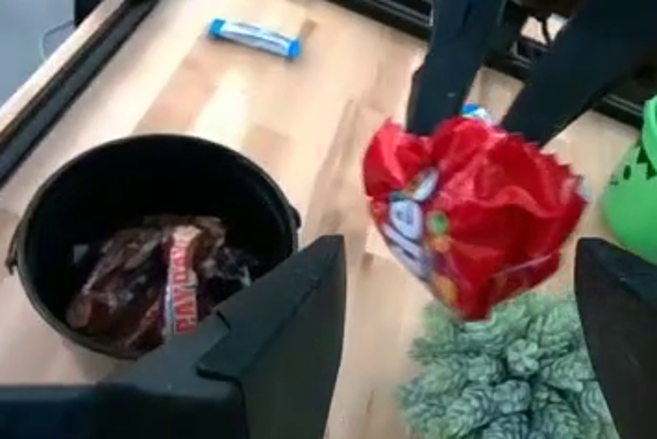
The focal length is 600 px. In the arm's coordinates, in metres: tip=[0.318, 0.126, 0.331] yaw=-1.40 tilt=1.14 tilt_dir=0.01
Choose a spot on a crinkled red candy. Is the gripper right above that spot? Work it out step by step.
Crinkled red candy: pixel (472, 212)
Where the gripper would land: (449, 283)
Offset right in the picture ≈ 0.002 m
Offset up in the picture ≈ 0.011 m
Picture right, in the arm's axes = (cos(yaw), sin(yaw)) = (cos(-1.40), sin(-1.40)) = (0.170, -0.985)
Picture up, in the arm's axes = (-sin(yaw), cos(yaw)) = (0.985, 0.170)
Move = offset right · picture right + offset up · picture up = 0.002 · (0.170, -0.985) + 0.011 · (0.985, 0.170) = (0.011, 0.000) m
Target = tip + move = (0.318, 0.126) + (0.011, 0.000) = (0.329, 0.126) m
Distance to move = √(0.011² + 0.000²) = 0.011 m
Lined up (within 0.02 m)? 0.011 < 0.02, so yes
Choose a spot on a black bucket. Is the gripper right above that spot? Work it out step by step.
Black bucket: pixel (154, 243)
Where the gripper would land: (449, 283)
Offset right in the picture ≈ -0.093 m
Offset up in the picture ≈ 0.160 m
Picture right, in the arm's axes = (cos(yaw), sin(yaw)) = (cos(-1.40), sin(-1.40)) = (0.170, -0.985)
Picture up, in the arm's axes = (-sin(yaw), cos(yaw)) = (0.985, 0.170)
Move = offset right · picture right + offset up · picture up = -0.093 · (0.170, -0.985) + 0.160 · (0.985, 0.170) = (0.142, 0.119) m
Target = tip + move = (0.318, 0.126) + (0.142, 0.119) = (0.460, 0.245) m
Distance to move = √(0.142² + 0.119²) = 0.185 m
Lined up (within 0.02 m)? 0.185 ≥ 0.02, so no
